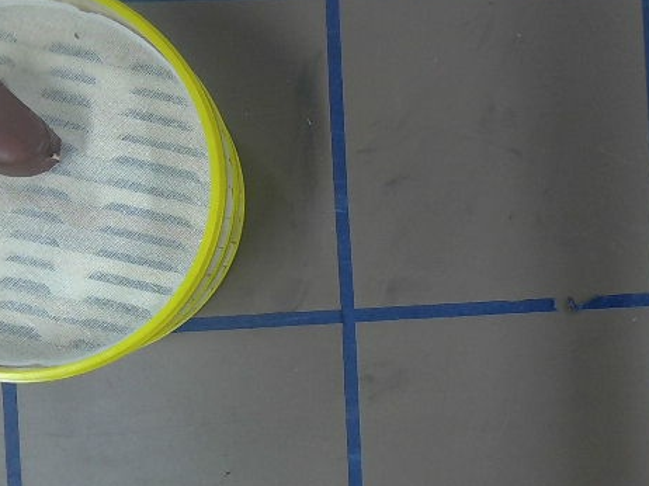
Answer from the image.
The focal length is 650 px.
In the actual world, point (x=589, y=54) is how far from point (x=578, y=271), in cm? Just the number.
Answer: 16.1
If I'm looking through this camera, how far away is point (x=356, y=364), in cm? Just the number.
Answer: 47.0
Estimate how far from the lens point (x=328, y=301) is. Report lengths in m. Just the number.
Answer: 0.471
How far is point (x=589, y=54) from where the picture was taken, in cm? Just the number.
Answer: 48.3
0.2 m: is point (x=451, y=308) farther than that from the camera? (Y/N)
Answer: Y.
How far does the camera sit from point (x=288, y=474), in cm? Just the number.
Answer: 46.6
